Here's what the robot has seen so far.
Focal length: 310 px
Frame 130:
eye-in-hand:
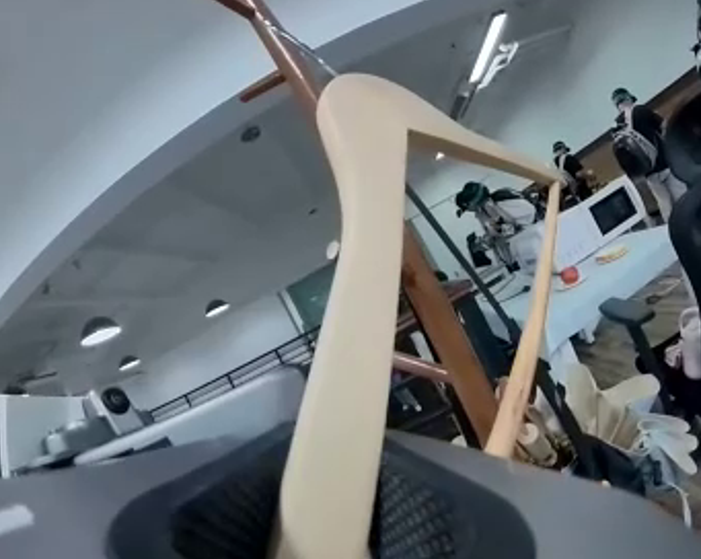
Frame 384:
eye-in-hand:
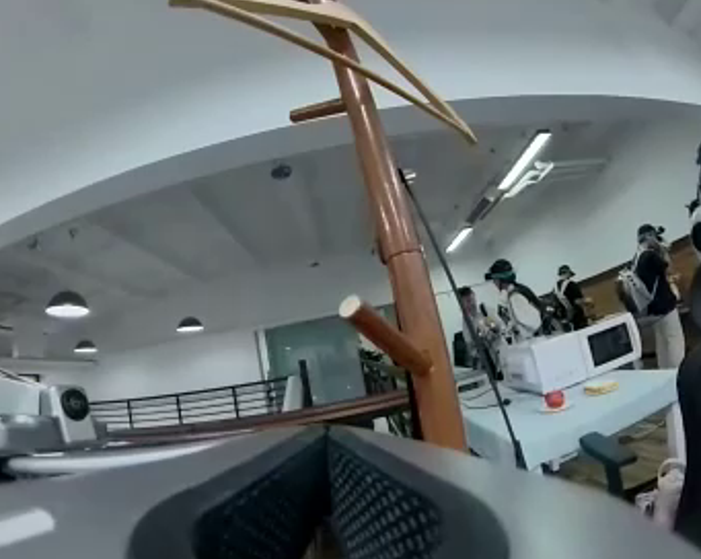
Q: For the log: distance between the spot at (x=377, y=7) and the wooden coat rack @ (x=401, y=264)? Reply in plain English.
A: I get 204.2 centimeters.
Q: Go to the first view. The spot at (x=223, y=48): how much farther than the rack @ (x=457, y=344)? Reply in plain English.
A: Close to 88.8 centimeters.
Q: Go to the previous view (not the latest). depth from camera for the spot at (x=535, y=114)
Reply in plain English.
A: Roughly 426.5 centimeters.
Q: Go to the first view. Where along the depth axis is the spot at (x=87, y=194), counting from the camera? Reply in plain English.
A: Its depth is about 120.0 centimeters.
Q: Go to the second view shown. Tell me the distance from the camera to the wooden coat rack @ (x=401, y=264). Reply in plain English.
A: Around 25.1 centimeters.
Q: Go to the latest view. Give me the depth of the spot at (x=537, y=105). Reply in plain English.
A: Roughly 136.4 centimeters from the viewpoint.
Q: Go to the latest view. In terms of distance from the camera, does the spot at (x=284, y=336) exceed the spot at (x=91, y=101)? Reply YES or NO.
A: YES.
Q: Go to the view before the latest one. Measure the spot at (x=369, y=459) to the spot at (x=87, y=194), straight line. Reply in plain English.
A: They're about 177.2 centimeters apart.
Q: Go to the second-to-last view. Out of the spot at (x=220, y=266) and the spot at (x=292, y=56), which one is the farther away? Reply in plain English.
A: Probably the spot at (x=220, y=266).
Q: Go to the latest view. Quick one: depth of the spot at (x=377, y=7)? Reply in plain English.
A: The spot at (x=377, y=7) sits about 149.6 centimeters away.
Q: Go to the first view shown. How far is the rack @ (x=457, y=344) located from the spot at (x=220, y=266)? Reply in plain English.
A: Best guess: 650.0 centimeters.
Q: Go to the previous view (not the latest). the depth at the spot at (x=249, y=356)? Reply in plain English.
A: It's about 660.6 centimeters away.
